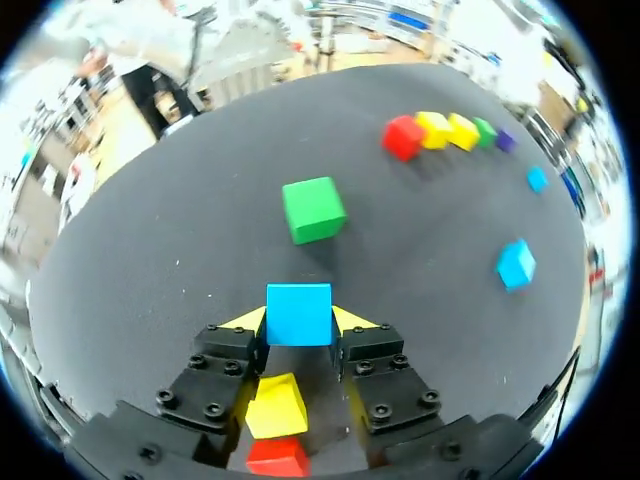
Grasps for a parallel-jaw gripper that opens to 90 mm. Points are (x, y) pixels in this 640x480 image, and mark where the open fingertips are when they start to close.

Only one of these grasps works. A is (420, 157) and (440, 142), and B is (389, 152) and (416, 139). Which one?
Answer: B

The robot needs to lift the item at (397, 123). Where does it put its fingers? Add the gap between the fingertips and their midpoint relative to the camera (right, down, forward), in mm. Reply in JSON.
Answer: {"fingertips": [[383, 122], [429, 168]], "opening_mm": 70, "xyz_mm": [99, -89, 181]}

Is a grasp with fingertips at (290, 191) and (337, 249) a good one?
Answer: Yes

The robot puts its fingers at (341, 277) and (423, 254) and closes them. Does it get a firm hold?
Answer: No

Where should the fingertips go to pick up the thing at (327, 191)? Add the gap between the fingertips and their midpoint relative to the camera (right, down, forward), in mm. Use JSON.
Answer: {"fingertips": [[273, 227], [346, 208]], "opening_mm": 53, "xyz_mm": [3, -10, 146]}

